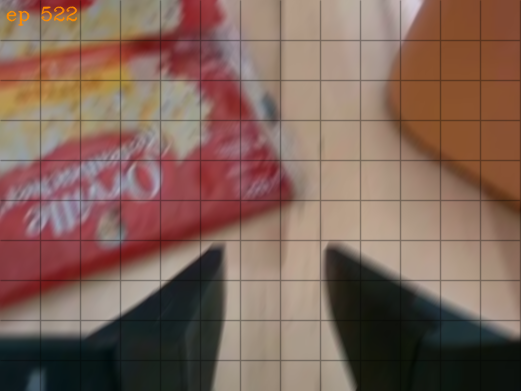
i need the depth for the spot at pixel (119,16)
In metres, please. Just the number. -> 0.194
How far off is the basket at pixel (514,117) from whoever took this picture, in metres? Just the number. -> 0.151
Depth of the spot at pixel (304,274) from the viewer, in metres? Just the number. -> 0.153
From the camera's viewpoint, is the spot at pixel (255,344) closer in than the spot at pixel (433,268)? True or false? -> true
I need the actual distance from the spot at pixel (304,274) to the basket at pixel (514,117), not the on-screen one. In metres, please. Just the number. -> 0.108
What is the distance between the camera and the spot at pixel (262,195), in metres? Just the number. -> 0.162
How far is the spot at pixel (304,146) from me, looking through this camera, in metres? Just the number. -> 0.186
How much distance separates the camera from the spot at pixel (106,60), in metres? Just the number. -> 0.179
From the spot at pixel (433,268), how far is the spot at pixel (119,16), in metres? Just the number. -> 0.206
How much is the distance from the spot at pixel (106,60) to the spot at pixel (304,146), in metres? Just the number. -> 0.109
